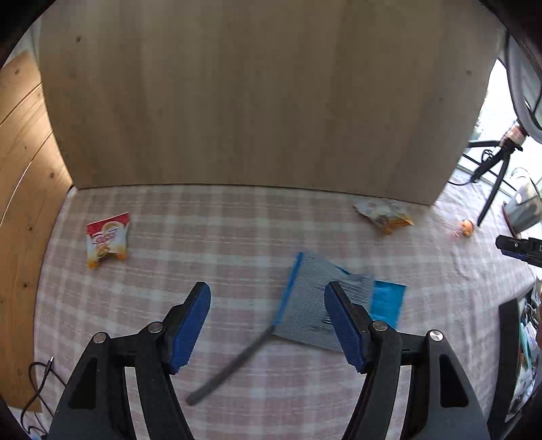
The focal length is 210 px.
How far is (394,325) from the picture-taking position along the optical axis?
0.495ft

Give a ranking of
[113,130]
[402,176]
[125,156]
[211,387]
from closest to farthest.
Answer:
[211,387] < [113,130] < [125,156] < [402,176]

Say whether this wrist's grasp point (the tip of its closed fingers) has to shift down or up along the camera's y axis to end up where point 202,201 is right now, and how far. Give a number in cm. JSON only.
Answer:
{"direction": "up", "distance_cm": 6.2}

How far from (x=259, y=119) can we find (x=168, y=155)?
0.097 metres

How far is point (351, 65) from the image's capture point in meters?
0.112

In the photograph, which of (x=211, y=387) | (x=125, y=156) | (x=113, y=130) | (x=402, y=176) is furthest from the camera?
(x=402, y=176)

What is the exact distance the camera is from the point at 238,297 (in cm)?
15.8

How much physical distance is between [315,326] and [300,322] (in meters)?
0.013

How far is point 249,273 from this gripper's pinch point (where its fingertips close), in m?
0.041

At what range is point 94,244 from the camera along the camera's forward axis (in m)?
0.165

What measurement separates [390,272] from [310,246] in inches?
3.42

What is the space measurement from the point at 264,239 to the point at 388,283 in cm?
12.6

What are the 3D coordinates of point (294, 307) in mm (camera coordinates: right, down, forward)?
(21, 63, 158)

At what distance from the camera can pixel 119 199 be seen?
19.5cm

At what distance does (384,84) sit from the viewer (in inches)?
4.69

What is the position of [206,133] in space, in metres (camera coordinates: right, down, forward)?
(-0.055, -0.085, 0.166)

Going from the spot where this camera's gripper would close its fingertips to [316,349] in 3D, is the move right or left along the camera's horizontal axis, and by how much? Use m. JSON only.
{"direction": "right", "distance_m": 0.038}

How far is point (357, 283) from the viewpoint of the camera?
0.169 meters

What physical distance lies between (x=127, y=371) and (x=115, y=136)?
8.71 inches

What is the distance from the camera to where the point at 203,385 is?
12.0cm

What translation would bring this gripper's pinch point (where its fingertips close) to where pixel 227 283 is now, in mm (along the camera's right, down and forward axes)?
(-33, 10, 32)

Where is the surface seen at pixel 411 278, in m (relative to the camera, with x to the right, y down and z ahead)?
(0.148, 0.051, 0.174)

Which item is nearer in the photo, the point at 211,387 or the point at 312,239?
the point at 211,387

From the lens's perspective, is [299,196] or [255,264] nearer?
[255,264]

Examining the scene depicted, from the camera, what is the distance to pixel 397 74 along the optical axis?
109 mm

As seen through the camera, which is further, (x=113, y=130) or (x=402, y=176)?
(x=402, y=176)

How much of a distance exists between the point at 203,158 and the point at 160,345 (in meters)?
0.168
